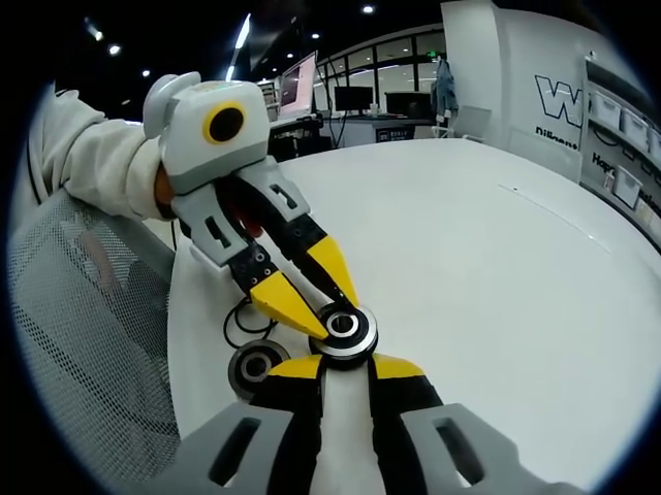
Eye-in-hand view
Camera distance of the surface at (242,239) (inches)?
About 4.7 inches.
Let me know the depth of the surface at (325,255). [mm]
About 133 millimeters.
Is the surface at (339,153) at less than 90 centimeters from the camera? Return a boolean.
True
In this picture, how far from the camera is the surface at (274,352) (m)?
About 0.115 meters.
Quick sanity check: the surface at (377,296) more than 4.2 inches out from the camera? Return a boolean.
True
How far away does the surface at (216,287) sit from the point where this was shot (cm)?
About 18.8 centimeters.
